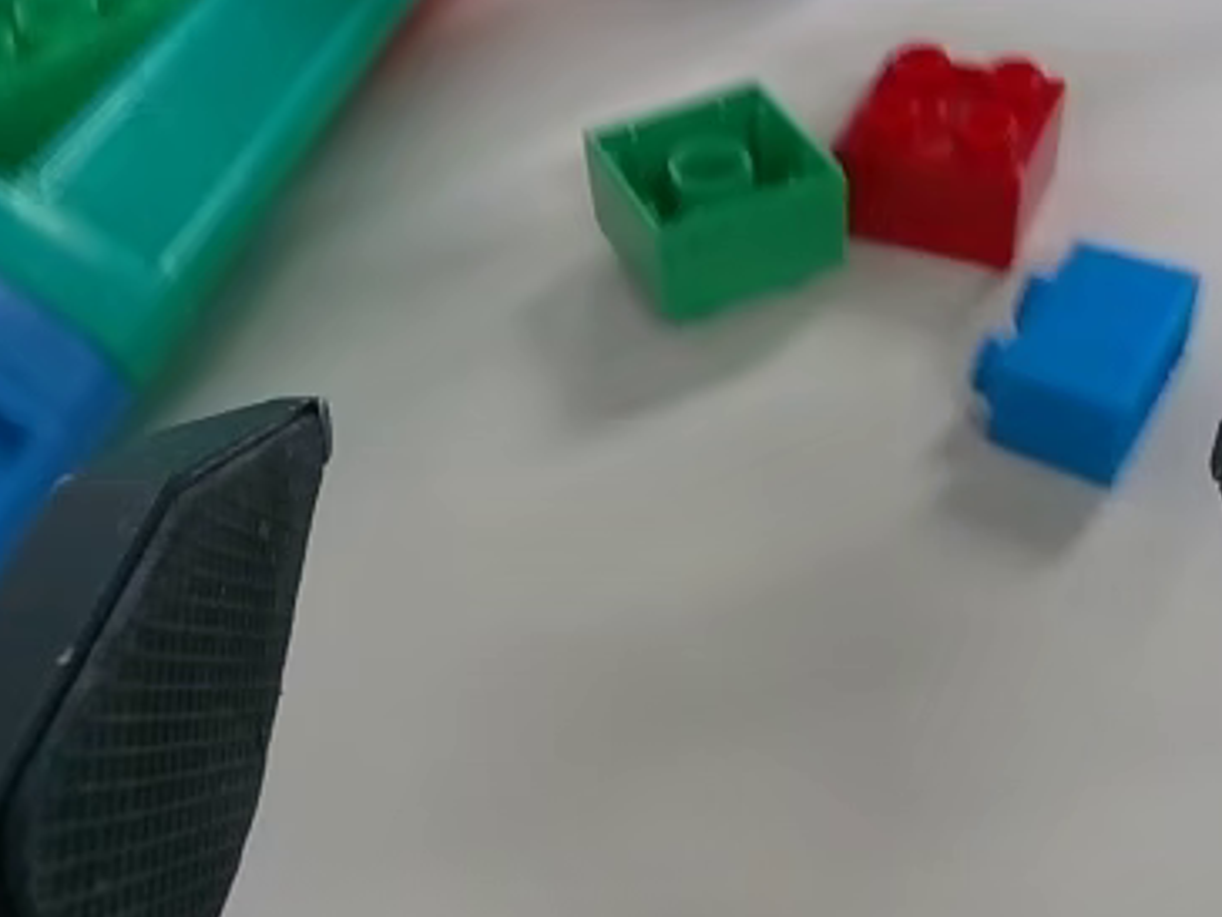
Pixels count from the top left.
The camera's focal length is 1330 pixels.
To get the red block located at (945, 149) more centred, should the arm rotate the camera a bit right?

yes

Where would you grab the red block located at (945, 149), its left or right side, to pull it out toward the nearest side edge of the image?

right

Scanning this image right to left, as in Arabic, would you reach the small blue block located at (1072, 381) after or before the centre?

before

